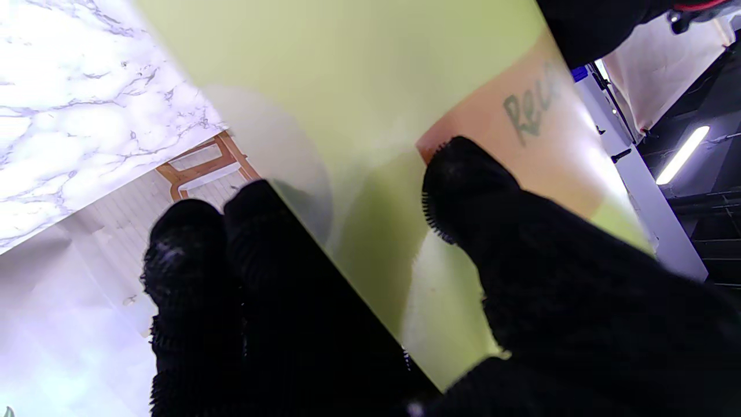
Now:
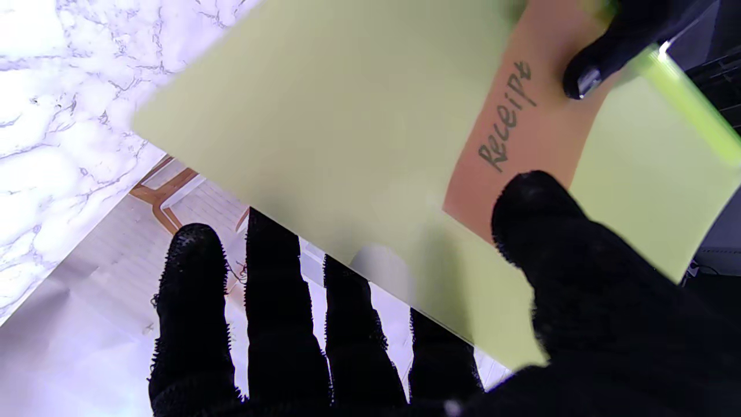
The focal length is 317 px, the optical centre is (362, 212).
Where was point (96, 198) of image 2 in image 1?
[131, 162]
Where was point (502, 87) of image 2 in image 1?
moved
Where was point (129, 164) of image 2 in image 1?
[171, 141]
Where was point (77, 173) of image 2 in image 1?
[127, 135]
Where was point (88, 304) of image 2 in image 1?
[84, 259]
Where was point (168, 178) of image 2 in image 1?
[194, 163]
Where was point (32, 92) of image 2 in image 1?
[125, 57]
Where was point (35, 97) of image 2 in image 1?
[126, 62]
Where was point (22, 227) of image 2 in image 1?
[61, 169]
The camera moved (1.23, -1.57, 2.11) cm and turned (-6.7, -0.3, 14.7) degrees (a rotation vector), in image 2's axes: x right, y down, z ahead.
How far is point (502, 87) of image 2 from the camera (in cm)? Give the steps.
In image 1: it moved, so can't triangulate
Depth ~ 18.6 cm
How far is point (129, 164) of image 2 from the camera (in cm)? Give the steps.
In image 1: (171, 141)
Lens distortion: small
Without the rotation = (171, 141) rotated by (6.7, 0.3, -14.7) degrees = (152, 154)
Disparity in x = 152 - 129 = 23 px
Pixels from centre = 152 - 362 = -210 px
Depth = (focal length * move right - pixels from centre * move ahead) / disparity = (317 * 1.23 - (-210) * 2.11) / 23 = (389.91 - (-443.1)) / 23 = 833.01 / 23 = 36.2 cm
